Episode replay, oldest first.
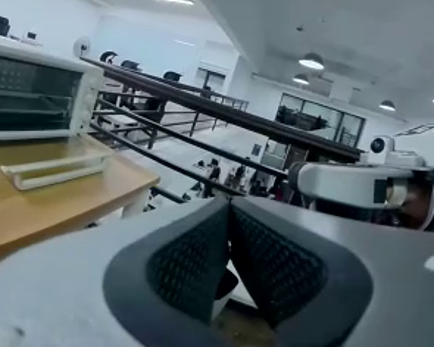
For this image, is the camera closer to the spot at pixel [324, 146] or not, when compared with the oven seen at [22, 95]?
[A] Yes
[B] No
[B] No
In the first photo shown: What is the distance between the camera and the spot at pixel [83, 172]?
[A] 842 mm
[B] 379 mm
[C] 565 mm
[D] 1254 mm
[C] 565 mm
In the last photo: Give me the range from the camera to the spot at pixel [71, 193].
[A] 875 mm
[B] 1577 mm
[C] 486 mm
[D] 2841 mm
[C] 486 mm
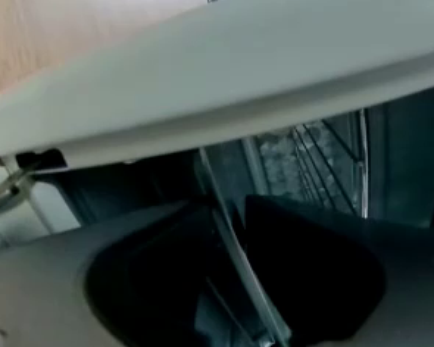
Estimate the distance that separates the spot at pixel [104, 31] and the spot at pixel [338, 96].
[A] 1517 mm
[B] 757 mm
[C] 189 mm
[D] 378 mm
[C] 189 mm
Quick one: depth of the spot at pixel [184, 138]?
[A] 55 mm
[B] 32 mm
[A] 55 mm
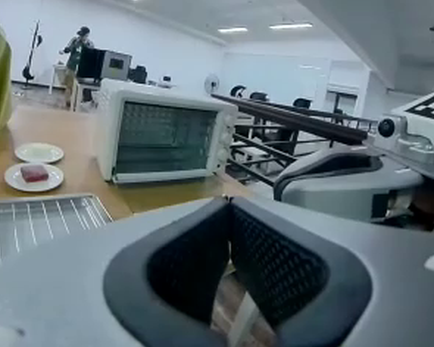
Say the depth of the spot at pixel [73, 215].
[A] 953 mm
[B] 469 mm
[B] 469 mm
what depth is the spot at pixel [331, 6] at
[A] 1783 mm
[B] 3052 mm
[A] 1783 mm
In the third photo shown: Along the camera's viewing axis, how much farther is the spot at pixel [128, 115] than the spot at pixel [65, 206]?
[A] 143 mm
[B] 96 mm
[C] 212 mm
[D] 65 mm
[B] 96 mm
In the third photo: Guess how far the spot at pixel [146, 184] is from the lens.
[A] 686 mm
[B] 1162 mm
[A] 686 mm
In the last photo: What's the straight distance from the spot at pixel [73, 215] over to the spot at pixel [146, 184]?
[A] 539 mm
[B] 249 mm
[B] 249 mm
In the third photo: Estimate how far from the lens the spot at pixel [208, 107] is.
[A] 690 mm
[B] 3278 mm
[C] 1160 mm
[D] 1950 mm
[A] 690 mm
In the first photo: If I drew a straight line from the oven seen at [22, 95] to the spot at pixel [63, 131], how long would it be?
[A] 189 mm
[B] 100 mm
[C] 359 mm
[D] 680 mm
[A] 189 mm
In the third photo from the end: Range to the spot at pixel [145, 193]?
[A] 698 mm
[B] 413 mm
[A] 698 mm
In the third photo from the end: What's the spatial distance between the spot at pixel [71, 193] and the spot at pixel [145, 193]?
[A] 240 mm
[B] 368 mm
[A] 240 mm
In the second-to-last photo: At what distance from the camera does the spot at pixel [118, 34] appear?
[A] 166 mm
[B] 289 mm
[A] 166 mm
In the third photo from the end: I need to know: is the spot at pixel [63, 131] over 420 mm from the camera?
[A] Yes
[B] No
[A] Yes
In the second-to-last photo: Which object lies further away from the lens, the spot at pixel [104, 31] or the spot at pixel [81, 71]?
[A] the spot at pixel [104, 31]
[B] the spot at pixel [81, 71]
[A] the spot at pixel [104, 31]
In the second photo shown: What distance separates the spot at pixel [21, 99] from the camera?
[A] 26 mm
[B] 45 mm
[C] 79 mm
[B] 45 mm
